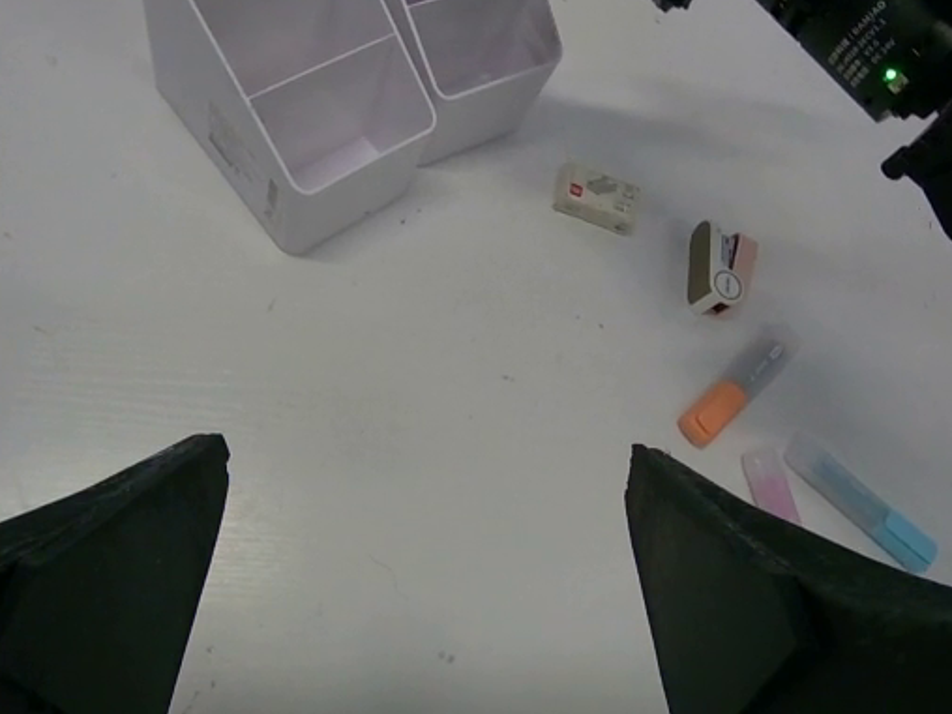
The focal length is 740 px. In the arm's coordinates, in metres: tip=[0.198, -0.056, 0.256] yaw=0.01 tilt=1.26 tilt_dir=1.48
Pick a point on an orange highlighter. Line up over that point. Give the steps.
Orange highlighter: pixel (729, 398)
Where the gripper would land: (293, 575)
Gap right in the picture: about 0.258 m
Gap up in the picture: about 0.116 m
Picture right, in the arm's axes = (cos(yaw), sin(yaw)) = (cos(0.01), sin(0.01)) = (1.000, 0.010)
Picture up, in the arm's axes = (-sin(yaw), cos(yaw)) = (-0.010, 1.000)
Move = gap right * picture right + gap up * picture up = 0.258 * (1.000, 0.010) + 0.116 * (-0.010, 1.000) = (0.257, 0.119) m
Target = tip + move = (0.198, -0.056) + (0.257, 0.119) = (0.455, 0.063) m
Distance to move = sqrt(0.257^2 + 0.119^2) = 0.283 m
Already lined up (within 0.02 m)? 0.283 >= 0.02, so no
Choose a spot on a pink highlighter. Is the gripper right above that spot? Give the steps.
Pink highlighter: pixel (771, 482)
Where the gripper would land: (293, 575)
Gap right in the picture: about 0.294 m
Gap up in the picture: about 0.068 m
Picture right, in the arm's axes = (cos(yaw), sin(yaw)) = (cos(0.01), sin(0.01)) = (1.000, 0.010)
Picture up, in the arm's axes = (-sin(yaw), cos(yaw)) = (-0.010, 1.000)
Move = gap right * picture right + gap up * picture up = 0.294 * (1.000, 0.010) + 0.068 * (-0.010, 1.000) = (0.293, 0.071) m
Target = tip + move = (0.198, -0.056) + (0.293, 0.071) = (0.491, 0.015) m
Distance to move = sqrt(0.293^2 + 0.071^2) = 0.301 m
Lined up (within 0.02 m)? 0.301 >= 0.02, so no
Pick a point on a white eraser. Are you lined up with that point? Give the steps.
White eraser: pixel (596, 197)
Where the gripper would land: (293, 575)
Gap right in the picture: about 0.172 m
Gap up in the picture: about 0.245 m
Picture right, in the arm's axes = (cos(yaw), sin(yaw)) = (cos(0.01), sin(0.01)) = (1.000, 0.010)
Picture up, in the arm's axes = (-sin(yaw), cos(yaw)) = (-0.010, 1.000)
Move = gap right * picture right + gap up * picture up = 0.172 * (1.000, 0.010) + 0.245 * (-0.010, 1.000) = (0.170, 0.247) m
Target = tip + move = (0.198, -0.056) + (0.170, 0.247) = (0.368, 0.191) m
Distance to move = sqrt(0.170^2 + 0.247^2) = 0.300 m
Lined up (within 0.02 m)? 0.300 >= 0.02, so no
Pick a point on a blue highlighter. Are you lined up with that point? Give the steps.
Blue highlighter: pixel (864, 505)
Where the gripper would land: (293, 575)
Gap right in the picture: about 0.358 m
Gap up in the picture: about 0.055 m
Picture right, in the arm's axes = (cos(yaw), sin(yaw)) = (cos(0.01), sin(0.01)) = (1.000, 0.010)
Picture up, in the arm's axes = (-sin(yaw), cos(yaw)) = (-0.010, 1.000)
Move = gap right * picture right + gap up * picture up = 0.358 * (1.000, 0.010) + 0.055 * (-0.010, 1.000) = (0.357, 0.059) m
Target = tip + move = (0.198, -0.056) + (0.357, 0.059) = (0.555, 0.003) m
Distance to move = sqrt(0.357^2 + 0.059^2) = 0.362 m
Lined up (within 0.02 m)? 0.362 >= 0.02, so no
